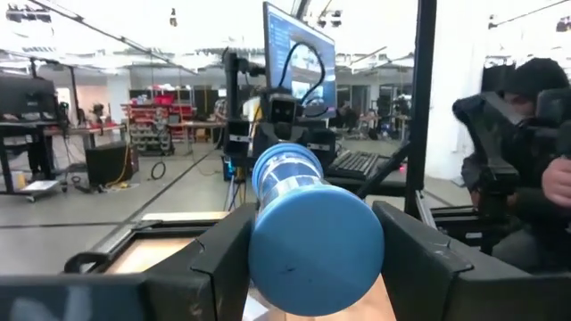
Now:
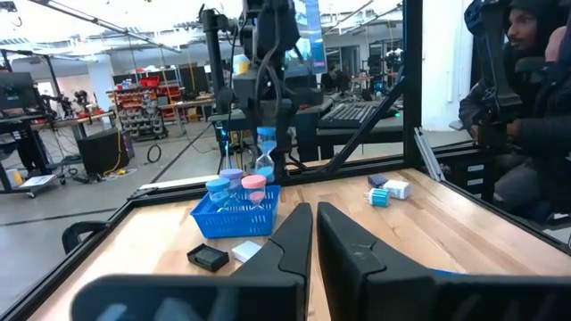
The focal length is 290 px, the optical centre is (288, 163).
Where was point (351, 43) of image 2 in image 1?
[363, 82]
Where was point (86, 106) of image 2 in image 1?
[100, 117]
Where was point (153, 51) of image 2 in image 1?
[171, 70]
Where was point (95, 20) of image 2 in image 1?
[122, 38]
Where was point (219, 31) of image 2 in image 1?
[239, 72]
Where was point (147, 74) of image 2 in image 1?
[163, 92]
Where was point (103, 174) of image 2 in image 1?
[106, 185]
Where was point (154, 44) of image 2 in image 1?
[174, 64]
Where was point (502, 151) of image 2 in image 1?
[501, 221]
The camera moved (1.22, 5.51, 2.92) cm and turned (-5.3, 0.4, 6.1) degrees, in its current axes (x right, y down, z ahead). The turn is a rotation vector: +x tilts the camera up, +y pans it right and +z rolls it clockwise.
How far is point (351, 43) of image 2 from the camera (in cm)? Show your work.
In image 1: (363, 82)
Lens distortion: small
Without the rotation = (363, 82) rotated by (5.3, -0.4, -6.1) degrees = (352, 45)
Parallax in y = 45 − 43 = 2 px, too small to triangulate
Depth by eye ≈ 453.8 cm
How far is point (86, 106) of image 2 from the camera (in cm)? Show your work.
In image 1: (100, 117)
Lens distortion: small
Without the rotation = (100, 117) rotated by (5.3, -0.4, -6.1) degrees = (89, 110)
Parallax in y = 110 − 106 = 4 px, too small to triangulate
Depth by eye ≈ 442.0 cm
